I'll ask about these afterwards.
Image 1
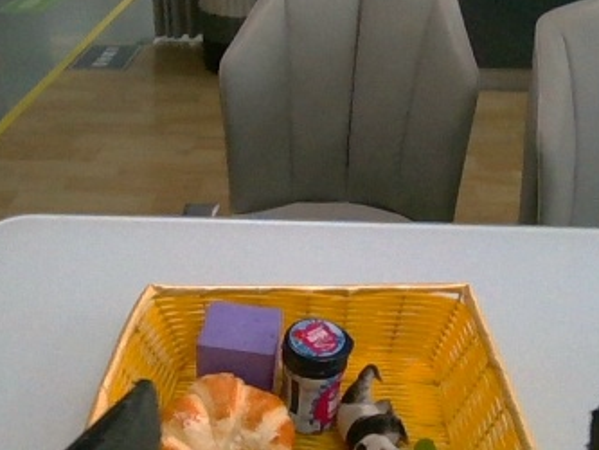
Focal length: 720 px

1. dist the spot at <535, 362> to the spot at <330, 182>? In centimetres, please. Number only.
74.3
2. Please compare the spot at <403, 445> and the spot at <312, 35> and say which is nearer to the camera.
spot at <403, 445>
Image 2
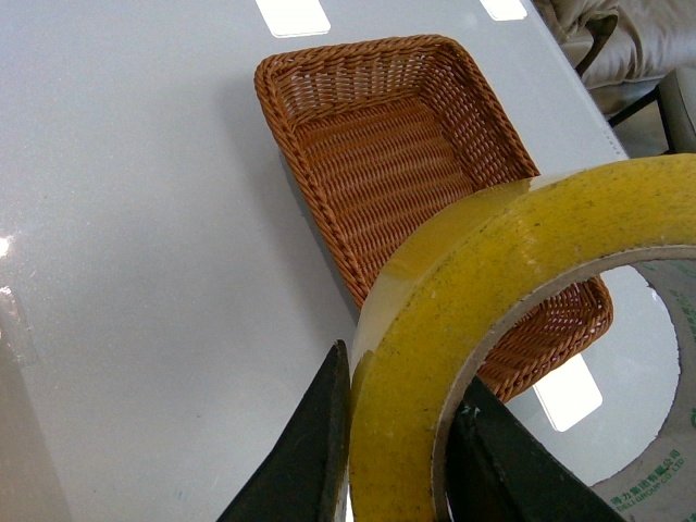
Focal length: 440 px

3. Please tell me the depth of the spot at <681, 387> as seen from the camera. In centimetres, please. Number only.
11.6
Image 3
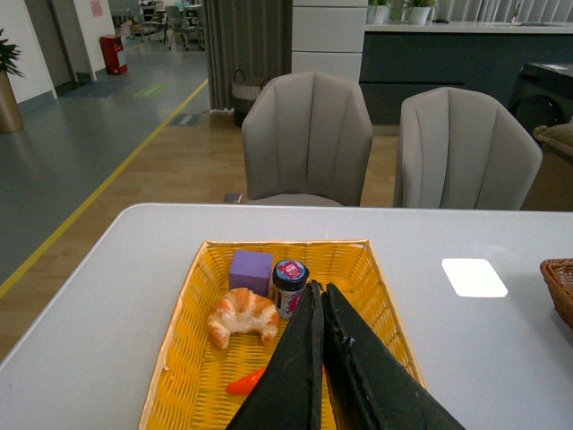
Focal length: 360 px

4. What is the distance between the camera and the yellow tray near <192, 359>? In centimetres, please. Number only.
44.1
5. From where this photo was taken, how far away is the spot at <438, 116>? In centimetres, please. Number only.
104.2
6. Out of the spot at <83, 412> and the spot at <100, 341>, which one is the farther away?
spot at <100, 341>
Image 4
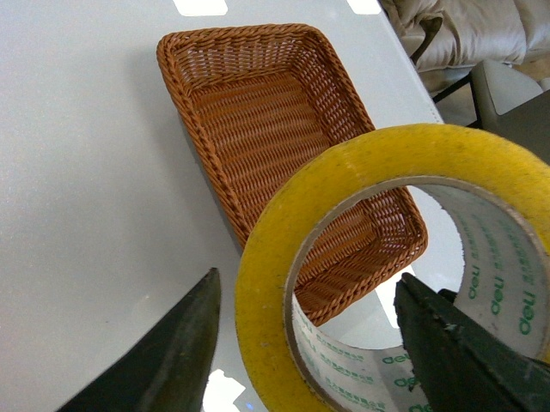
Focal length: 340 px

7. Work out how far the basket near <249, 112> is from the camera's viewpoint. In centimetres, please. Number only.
44.4
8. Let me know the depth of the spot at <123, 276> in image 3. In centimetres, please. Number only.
62.2
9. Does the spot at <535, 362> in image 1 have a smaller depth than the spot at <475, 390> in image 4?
no
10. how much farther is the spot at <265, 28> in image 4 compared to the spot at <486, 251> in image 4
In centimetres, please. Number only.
30.7
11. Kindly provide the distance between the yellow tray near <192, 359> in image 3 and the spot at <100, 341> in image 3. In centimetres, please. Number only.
15.8
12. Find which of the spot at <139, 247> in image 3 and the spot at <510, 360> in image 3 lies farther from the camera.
spot at <139, 247> in image 3
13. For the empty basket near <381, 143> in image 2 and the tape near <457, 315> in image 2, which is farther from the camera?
empty basket
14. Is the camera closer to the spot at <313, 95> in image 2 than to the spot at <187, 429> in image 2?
no
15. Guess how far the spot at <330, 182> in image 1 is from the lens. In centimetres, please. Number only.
132.8
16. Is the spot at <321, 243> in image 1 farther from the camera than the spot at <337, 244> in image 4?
yes
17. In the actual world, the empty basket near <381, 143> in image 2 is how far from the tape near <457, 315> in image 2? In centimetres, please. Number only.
40.0
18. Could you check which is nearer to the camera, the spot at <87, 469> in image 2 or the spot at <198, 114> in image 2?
spot at <87, 469> in image 2
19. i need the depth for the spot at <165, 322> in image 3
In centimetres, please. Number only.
53.0
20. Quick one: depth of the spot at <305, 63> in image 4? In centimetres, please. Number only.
48.5
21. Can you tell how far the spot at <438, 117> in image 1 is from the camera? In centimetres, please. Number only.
115.7
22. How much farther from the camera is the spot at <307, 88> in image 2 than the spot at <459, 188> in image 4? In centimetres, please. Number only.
31.8
